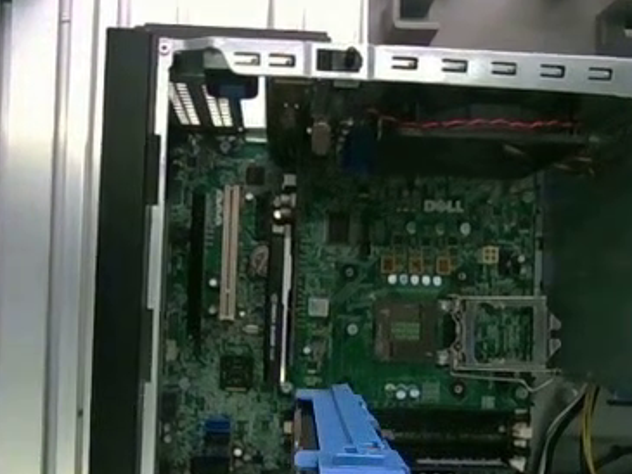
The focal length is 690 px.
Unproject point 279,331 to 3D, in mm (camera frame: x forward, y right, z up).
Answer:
(441, -23, -61)

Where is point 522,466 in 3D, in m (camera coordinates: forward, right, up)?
(0.438, 0.134, -0.150)

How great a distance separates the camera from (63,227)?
462mm

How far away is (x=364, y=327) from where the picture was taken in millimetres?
450

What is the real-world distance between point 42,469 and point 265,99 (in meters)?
0.285

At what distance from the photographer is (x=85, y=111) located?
47.1 cm

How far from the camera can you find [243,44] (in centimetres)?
30.2

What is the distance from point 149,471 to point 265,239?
0.625 ft

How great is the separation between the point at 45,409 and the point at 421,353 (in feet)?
0.830

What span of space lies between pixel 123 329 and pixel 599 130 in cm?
26.7

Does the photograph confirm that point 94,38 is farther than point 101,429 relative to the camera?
Yes

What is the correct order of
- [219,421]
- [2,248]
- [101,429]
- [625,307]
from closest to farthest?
[101,429]
[625,307]
[219,421]
[2,248]

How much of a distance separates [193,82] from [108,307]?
0.363 ft

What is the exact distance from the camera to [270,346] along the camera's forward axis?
442 millimetres

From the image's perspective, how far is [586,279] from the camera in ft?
1.325

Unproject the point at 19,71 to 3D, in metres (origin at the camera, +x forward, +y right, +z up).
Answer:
(0.471, -0.201, 0.112)

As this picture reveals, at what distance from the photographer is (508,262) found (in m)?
0.458

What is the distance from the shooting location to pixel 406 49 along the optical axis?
307 mm

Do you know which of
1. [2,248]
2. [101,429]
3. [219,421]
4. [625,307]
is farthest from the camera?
[2,248]

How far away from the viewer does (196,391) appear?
0.437m

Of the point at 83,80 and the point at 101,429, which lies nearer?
the point at 101,429

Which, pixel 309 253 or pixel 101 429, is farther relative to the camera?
pixel 309 253

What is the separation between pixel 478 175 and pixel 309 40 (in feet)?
0.439
